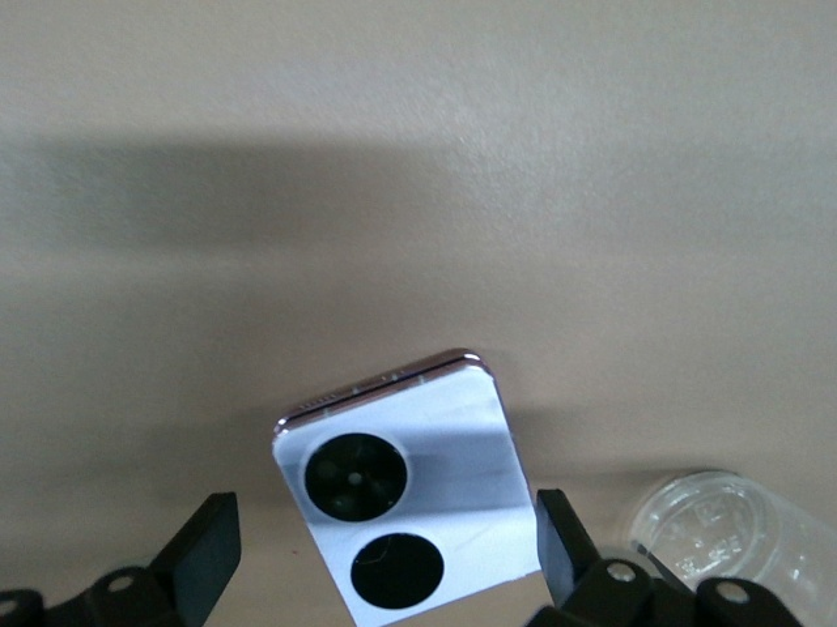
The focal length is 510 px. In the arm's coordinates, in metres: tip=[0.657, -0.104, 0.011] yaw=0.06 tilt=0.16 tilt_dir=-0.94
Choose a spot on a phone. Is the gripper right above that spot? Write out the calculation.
Phone: pixel (432, 457)
Where the gripper would land: (388, 492)
Error right in the picture ≈ 0.015 m
Error up in the picture ≈ 0.011 m
Picture right, in the arm's axes = (cos(yaw), sin(yaw)) = (cos(0.06), sin(0.06)) = (0.998, 0.060)
Picture up, in the arm's axes = (-sin(yaw), cos(yaw)) = (-0.060, 0.998)
Move = error right × picture right + error up × picture up = 0.015 × (0.998, 0.060) + 0.011 × (-0.060, 0.998) = (0.014, 0.012) m
Goal = tip + move = (0.657, -0.104) + (0.014, 0.012) = (0.671, -0.092) m
Length of the move = √(0.014² + 0.012²) = 0.018 m
Lined up (within 0.02 m)? 0.018 < 0.02, so yes
